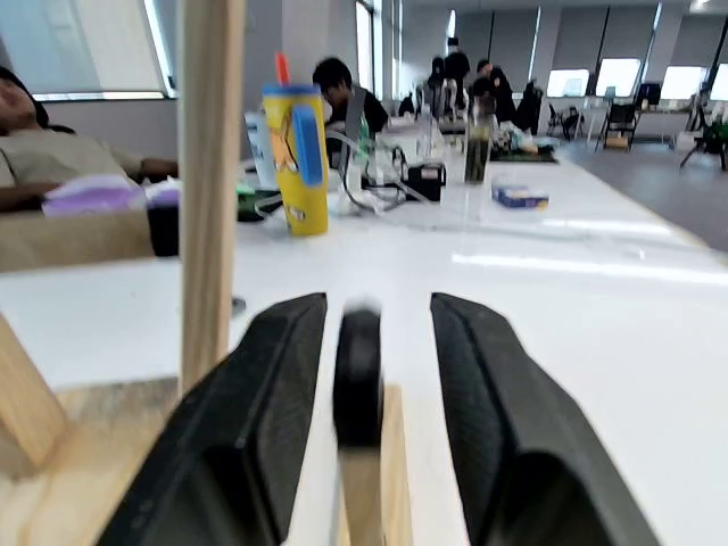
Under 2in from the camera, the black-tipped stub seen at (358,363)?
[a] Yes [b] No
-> b
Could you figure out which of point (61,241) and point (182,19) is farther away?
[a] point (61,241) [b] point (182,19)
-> a
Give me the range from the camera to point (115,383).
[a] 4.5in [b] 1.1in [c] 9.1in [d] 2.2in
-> c
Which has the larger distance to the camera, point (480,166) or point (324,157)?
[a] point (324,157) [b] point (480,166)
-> b
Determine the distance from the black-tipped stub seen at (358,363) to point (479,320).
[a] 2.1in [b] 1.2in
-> b
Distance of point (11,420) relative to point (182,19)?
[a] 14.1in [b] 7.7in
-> b
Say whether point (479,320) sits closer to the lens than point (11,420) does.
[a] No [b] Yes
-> b
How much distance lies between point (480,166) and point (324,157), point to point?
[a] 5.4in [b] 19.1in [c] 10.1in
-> b
